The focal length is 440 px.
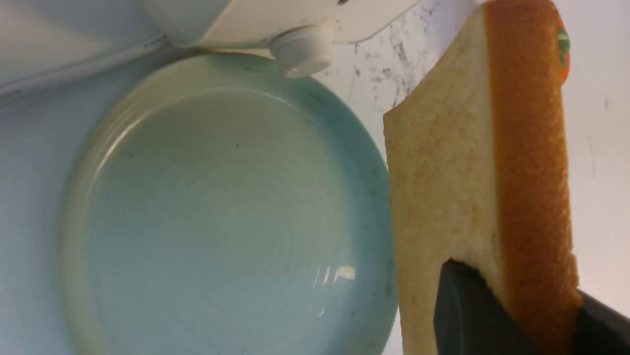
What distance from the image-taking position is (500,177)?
0.103 meters

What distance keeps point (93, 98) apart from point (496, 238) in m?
0.186

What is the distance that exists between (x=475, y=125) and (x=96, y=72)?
0.581 feet

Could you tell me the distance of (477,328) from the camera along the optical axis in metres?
0.087

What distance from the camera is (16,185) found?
18.2 cm

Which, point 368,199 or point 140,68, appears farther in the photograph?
point 368,199

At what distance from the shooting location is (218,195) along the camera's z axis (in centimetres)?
23.2

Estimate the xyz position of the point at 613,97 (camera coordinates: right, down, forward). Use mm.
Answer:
(401, -116, 606)

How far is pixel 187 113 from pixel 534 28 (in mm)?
168

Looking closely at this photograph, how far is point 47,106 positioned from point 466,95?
17.6 centimetres

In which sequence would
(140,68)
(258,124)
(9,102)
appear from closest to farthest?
(9,102), (140,68), (258,124)

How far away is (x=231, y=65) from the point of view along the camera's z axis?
231 mm

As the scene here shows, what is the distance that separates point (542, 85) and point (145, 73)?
0.607 feet

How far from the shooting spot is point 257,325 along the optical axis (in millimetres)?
231

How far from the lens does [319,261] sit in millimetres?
262

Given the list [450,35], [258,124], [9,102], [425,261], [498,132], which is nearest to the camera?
[498,132]

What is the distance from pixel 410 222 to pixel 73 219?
14.2cm

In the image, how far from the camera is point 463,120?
12.0 centimetres

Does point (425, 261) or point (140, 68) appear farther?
point (140, 68)

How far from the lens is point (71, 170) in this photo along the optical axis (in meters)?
0.196

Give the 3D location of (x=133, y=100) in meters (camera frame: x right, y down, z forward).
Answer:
(-0.084, -0.038, 0.204)

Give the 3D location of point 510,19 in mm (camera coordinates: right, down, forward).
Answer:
(46, -39, 106)

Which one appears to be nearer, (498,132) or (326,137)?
(498,132)
